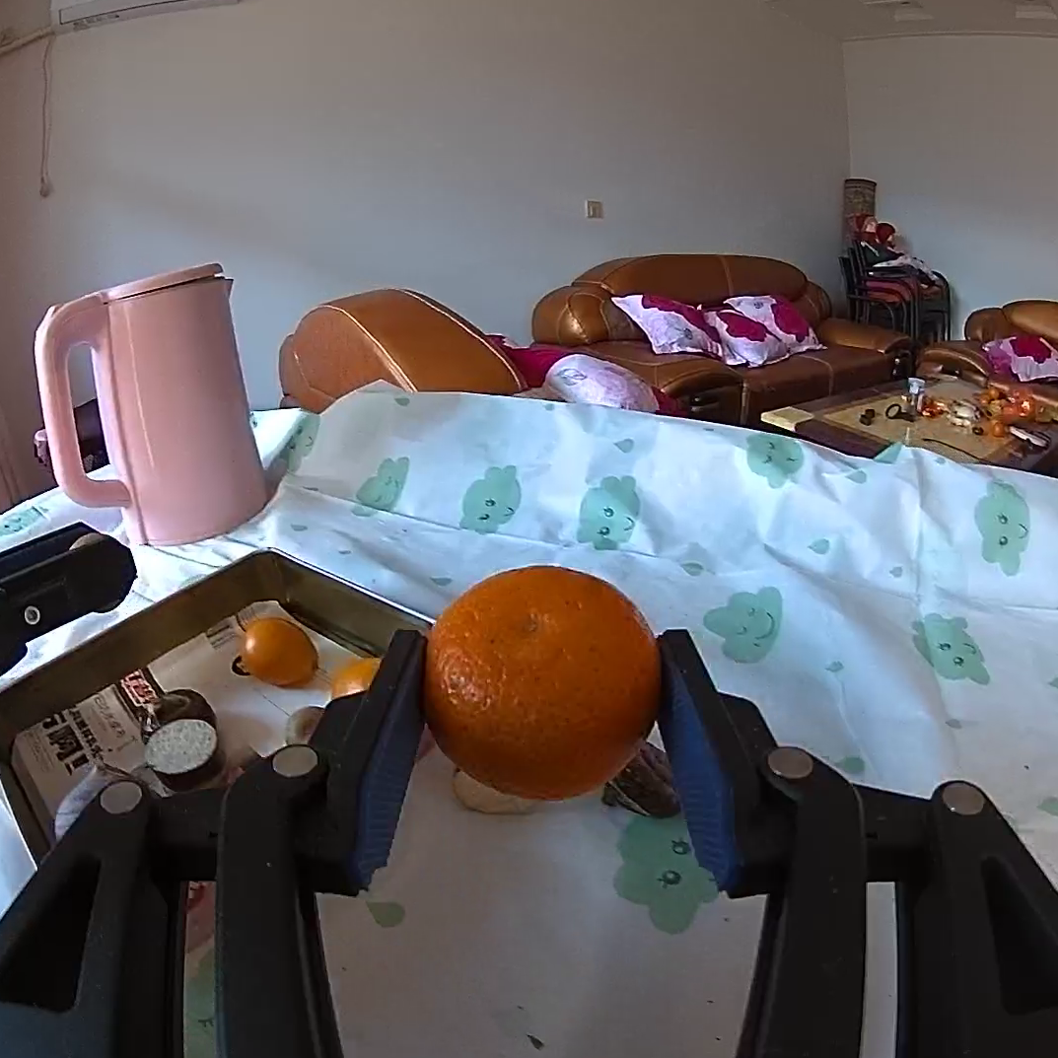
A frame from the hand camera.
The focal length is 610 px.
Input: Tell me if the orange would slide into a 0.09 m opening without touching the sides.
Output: yes
